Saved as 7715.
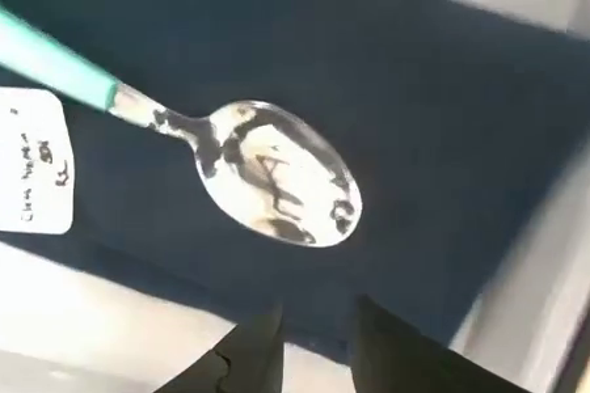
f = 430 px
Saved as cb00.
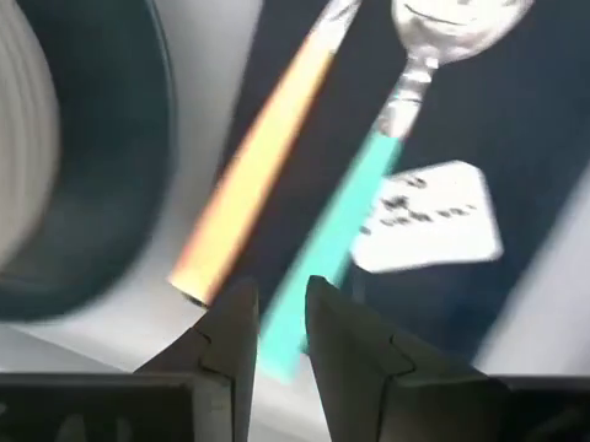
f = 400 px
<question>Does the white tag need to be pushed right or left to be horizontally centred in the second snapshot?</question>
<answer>Left.</answer>
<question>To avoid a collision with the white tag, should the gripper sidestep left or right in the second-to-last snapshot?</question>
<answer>Right.</answer>
